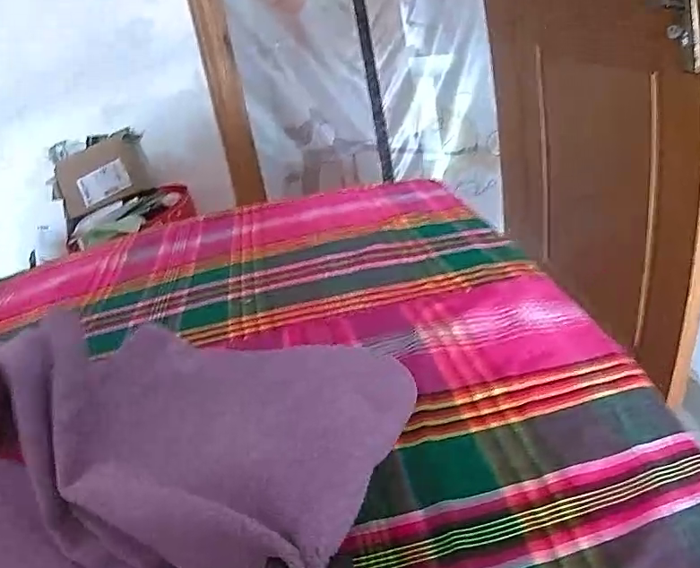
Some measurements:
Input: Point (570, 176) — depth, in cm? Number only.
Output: 125
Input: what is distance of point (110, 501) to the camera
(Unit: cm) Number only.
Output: 15
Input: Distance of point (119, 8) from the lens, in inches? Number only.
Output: 47
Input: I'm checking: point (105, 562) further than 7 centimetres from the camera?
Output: yes
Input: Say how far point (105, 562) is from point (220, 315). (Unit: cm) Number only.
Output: 24
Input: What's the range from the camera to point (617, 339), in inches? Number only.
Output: 45
